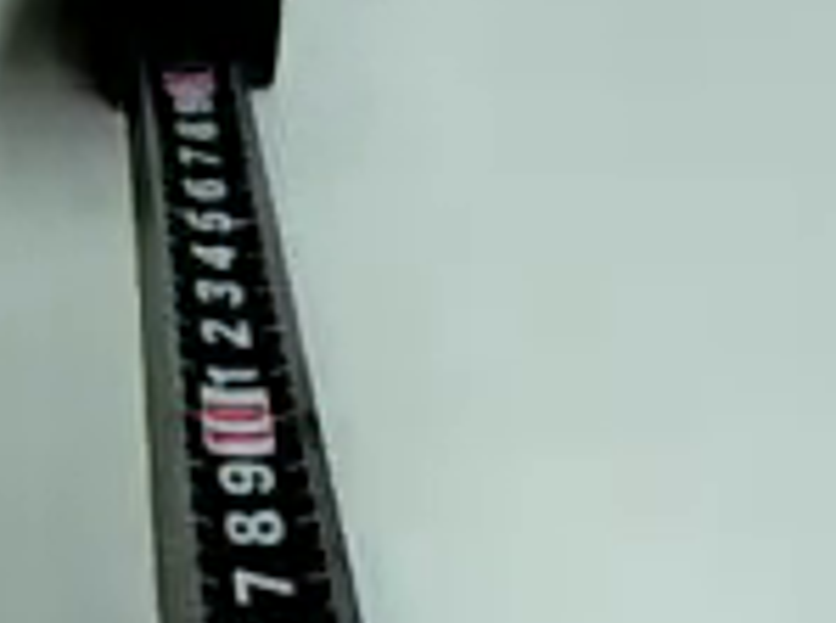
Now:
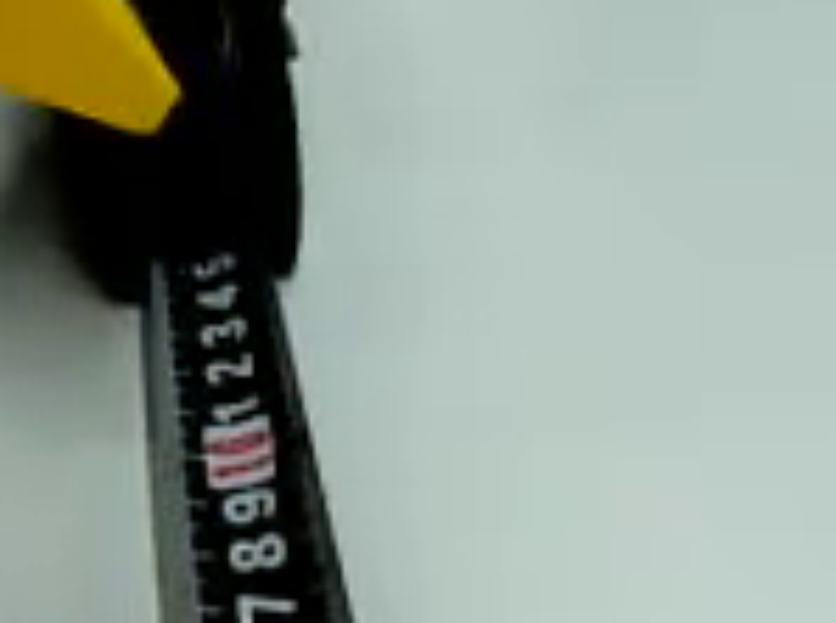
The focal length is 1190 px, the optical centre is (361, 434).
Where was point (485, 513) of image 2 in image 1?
[452, 281]
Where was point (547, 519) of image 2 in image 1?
[506, 286]
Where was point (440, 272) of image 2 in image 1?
[411, 94]
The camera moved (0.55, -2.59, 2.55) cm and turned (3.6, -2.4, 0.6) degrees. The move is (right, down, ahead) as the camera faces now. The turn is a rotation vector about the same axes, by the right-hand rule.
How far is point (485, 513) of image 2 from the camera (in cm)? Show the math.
In image 1: (452, 281)
Lens distortion: small
With the camera's turn undone = (452, 281) rotated by (-3.6, 2.4, -0.6) degrees = (500, 355)
Disparity in y = 355 - 513 = -158 px
Pixels from centre = 355 - 434 = -79 px
Depth = (focal length * move down - pixels from centre * move ahead) / disparity = (1190 * (-2.59) - (-79) * 2.55) / (-158) = (-3082.1 - (-201.45)) / (-158) = -2880.65 / (-158) = 18.2 cm
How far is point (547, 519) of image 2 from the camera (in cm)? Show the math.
In image 1: (506, 286)
Lens distortion: small
With the camera's turn undone = (506, 286) rotated by (-3.6, 2.4, -0.6) degrees = (555, 359)
Disparity in y = 359 - 519 = -160 px
Pixels from centre = 359 - 434 = -75 px
Depth = (focal length * move down - pixels from centre * move ahead) / disparity = (1190 * (-2.59) - (-75) * 2.55) / (-160) = (-3082.1 - (-191.25)) / (-160) = -2890.85 / (-160) = 18.1 cm
